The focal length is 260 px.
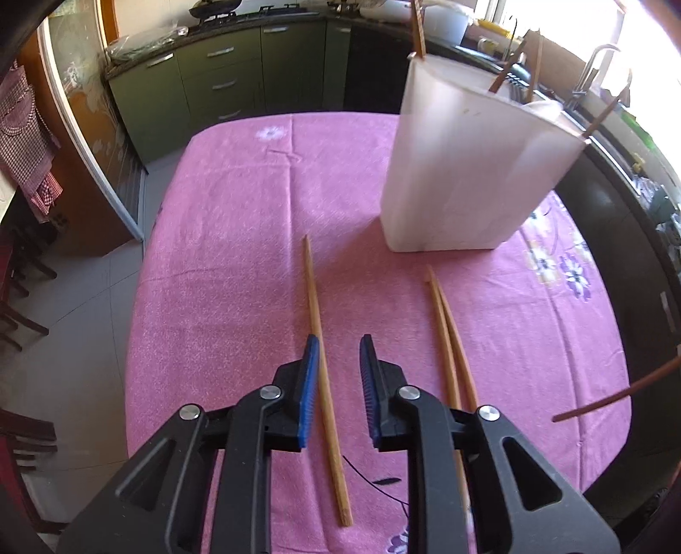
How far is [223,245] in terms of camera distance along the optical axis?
22.1cm

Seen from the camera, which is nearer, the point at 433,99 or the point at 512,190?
the point at 433,99

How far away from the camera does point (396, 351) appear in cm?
18.8

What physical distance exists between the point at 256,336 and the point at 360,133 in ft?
0.959

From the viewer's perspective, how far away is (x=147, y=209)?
1141 mm

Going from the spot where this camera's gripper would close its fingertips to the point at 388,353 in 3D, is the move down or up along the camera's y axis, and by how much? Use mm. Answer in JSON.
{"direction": "down", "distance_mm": 21}

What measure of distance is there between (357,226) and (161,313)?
193 millimetres

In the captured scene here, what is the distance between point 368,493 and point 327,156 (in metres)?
0.334

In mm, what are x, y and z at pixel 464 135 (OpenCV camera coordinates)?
(69, -78, 115)

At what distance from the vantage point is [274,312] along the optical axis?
195mm

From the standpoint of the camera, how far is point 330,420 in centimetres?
16.1

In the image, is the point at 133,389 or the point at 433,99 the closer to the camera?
the point at 433,99

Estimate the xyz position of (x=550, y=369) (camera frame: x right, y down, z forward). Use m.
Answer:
(0.209, 0.089, 0.182)

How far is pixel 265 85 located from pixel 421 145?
1.616m

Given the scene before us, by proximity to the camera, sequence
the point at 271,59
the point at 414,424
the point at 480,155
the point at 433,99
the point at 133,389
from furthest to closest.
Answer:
the point at 271,59, the point at 133,389, the point at 480,155, the point at 433,99, the point at 414,424

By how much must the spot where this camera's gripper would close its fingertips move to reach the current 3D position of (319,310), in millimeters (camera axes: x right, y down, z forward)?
(-14, -11, 68)

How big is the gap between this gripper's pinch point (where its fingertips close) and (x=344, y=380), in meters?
0.058

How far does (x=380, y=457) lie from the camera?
150 mm

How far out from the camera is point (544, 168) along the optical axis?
132 millimetres

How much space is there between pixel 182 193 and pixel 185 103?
1.384 m

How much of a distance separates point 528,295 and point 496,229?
84 millimetres

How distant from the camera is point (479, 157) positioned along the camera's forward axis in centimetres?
12.9

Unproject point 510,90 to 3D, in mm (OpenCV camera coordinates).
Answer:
(131, -144, 127)

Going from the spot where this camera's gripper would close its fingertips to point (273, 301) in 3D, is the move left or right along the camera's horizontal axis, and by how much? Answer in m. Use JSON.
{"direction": "left", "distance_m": 0.050}

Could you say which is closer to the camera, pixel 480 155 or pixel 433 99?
pixel 433 99

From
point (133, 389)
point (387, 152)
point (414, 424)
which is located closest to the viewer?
point (414, 424)

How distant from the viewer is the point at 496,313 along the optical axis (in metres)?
0.207
